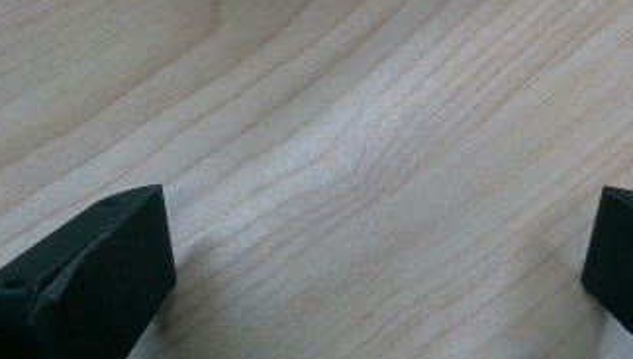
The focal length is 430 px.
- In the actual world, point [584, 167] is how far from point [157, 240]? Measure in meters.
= 0.136
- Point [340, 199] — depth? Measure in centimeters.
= 14.1
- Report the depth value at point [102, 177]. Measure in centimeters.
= 14.9
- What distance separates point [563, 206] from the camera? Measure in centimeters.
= 13.5
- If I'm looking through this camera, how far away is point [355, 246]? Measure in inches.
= 5.3
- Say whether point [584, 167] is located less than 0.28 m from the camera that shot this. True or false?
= True.
